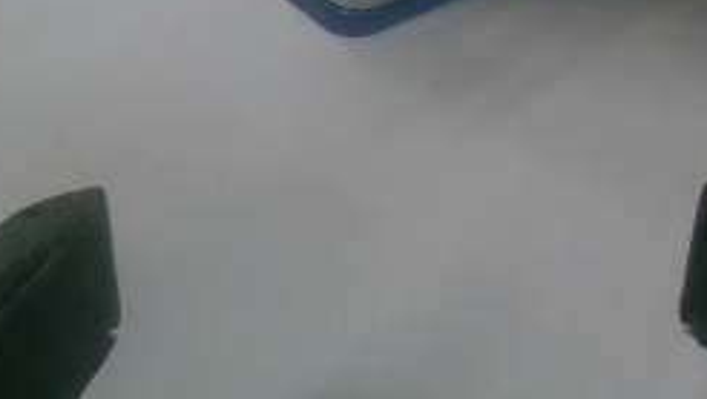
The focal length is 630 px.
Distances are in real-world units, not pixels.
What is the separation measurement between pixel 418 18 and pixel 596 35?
0.074m

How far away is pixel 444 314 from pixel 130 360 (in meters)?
0.081

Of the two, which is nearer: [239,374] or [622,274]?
[239,374]

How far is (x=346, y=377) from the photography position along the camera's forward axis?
0.155 meters

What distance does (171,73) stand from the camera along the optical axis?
0.232 m

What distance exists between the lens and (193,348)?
159 millimetres

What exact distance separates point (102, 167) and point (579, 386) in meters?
0.154

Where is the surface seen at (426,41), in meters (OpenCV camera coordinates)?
(0.029, -0.064, 0.252)

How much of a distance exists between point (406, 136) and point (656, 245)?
8.4cm

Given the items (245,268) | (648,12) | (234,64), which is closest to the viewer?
(245,268)

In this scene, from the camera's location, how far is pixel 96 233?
8.2 centimetres

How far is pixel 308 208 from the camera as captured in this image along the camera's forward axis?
0.190 m

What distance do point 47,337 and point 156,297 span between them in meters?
0.098

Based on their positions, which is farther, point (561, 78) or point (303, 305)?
point (561, 78)

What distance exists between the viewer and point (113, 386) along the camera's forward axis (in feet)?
0.497

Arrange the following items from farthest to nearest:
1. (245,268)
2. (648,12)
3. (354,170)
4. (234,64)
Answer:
(648,12)
(234,64)
(354,170)
(245,268)

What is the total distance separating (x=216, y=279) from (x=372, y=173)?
0.060 meters

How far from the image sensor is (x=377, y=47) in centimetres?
24.8

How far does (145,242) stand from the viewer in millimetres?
180

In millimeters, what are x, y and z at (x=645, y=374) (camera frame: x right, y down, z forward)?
(72, 43, 159)

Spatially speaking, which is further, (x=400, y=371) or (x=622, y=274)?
(x=622, y=274)

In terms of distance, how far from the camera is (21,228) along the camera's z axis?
3.01 inches

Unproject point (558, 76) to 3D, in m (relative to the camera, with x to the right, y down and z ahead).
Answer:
(0.078, -0.047, 0.239)
